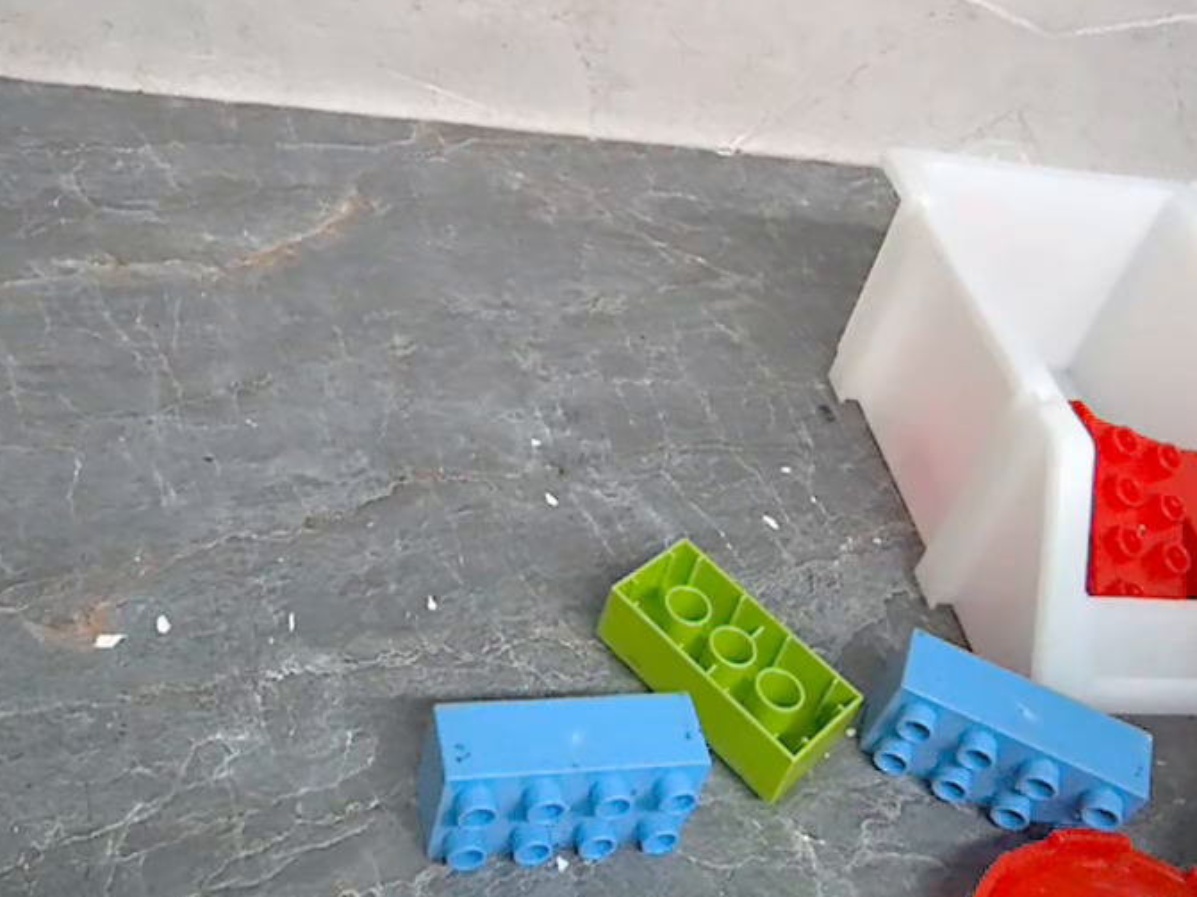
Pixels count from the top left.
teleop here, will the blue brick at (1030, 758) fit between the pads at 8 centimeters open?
Yes.
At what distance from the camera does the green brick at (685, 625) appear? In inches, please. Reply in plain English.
Measured from the camera, the green brick at (685, 625) is 12.7 inches away.
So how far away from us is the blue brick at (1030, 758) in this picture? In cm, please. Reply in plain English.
Seen from the camera, the blue brick at (1030, 758) lies at a depth of 30.3 centimeters.
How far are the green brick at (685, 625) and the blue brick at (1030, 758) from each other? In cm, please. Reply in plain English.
The direct distance between the green brick at (685, 625) and the blue brick at (1030, 758) works out to 9.1 centimeters.
